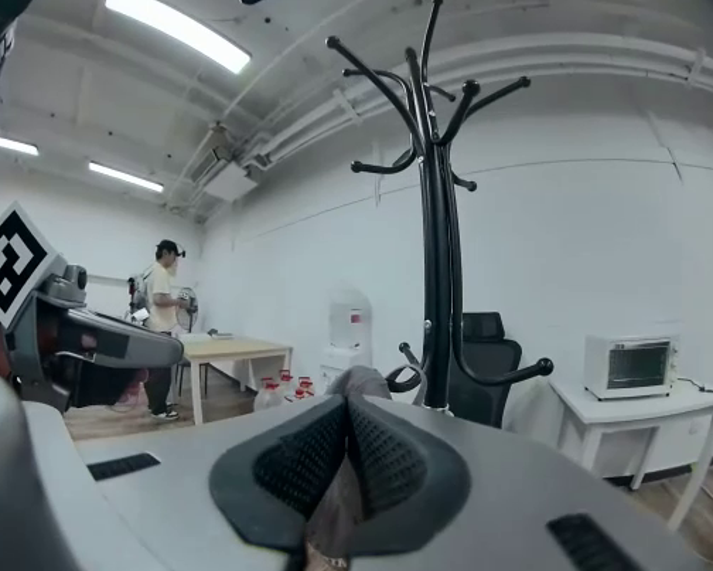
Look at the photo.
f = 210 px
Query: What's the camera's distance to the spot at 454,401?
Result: The camera is 1.09 m from the spot at 454,401.
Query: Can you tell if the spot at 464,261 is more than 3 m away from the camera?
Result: nope
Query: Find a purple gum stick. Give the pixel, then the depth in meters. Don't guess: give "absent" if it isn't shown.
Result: absent
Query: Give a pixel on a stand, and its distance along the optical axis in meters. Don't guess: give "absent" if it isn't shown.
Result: 435,237, 0.29 m
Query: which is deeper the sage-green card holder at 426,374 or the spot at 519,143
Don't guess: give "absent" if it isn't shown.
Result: absent
